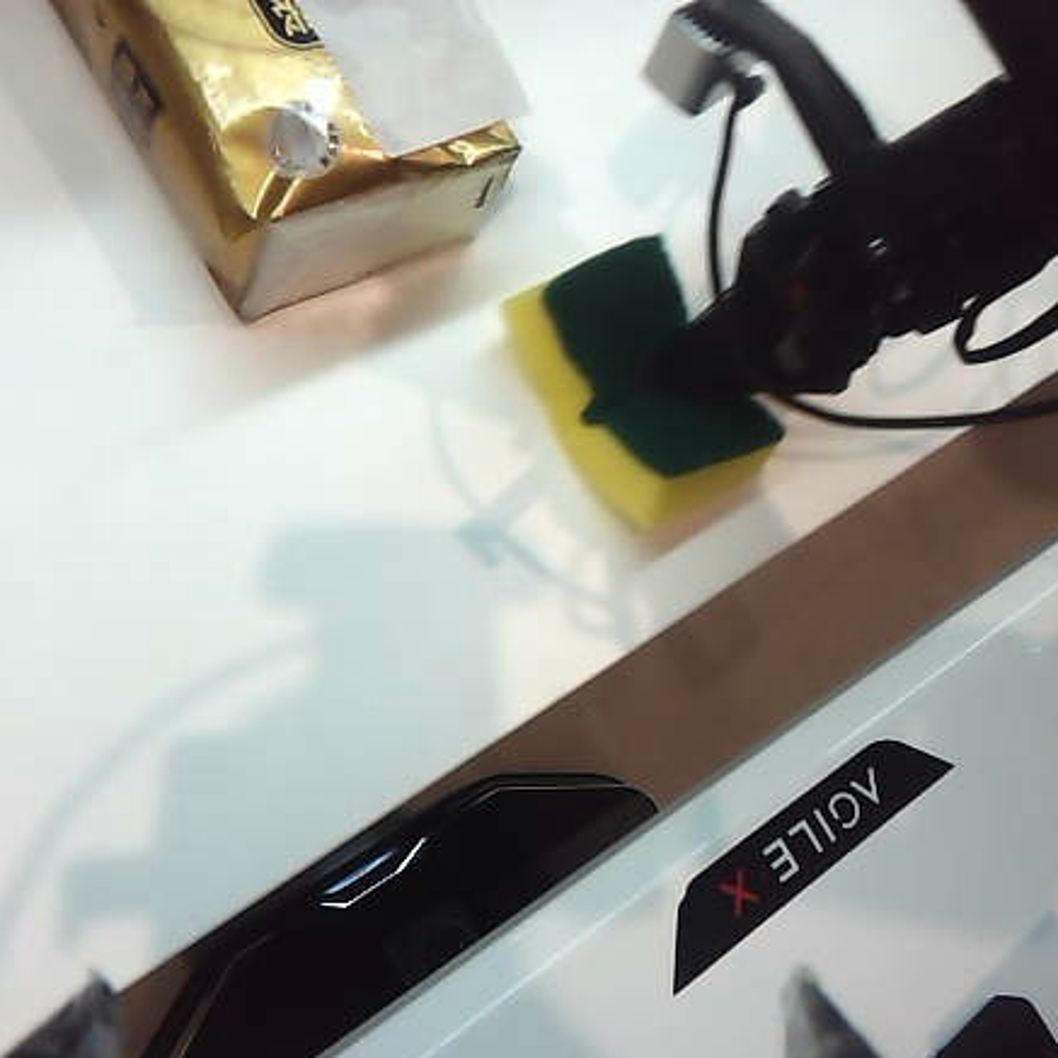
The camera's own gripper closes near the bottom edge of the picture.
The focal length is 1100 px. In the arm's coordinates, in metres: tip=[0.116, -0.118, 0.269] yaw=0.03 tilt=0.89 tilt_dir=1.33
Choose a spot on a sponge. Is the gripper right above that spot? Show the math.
Sponge: pixel (616, 303)
Spot straight below the gripper: (242, 983)
Offset right in the picture ≈ 0.103 m
Offset up in the picture ≈ 0.241 m
Picture right, in the arm's axes = (cos(yaw), sin(yaw)) = (cos(0.03), sin(0.03)) = (1.000, 0.030)
Picture up, in the arm's axes = (-sin(yaw), cos(yaw)) = (-0.030, 1.000)
Move = offset right × picture right + offset up × picture up = 0.103 × (1.000, 0.030) + 0.241 × (-0.030, 1.000) = (0.096, 0.244) m
Target = tip + move = (0.116, -0.118) + (0.096, 0.244) = (0.212, 0.126) m
Distance to move = √(0.096² + 0.244²) = 0.262 m
Lined up (within 0.02 m)? 0.262 ≥ 0.02, so no
